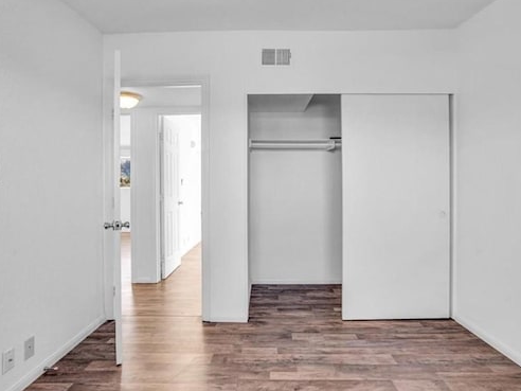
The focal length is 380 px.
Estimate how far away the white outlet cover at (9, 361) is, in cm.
210.7
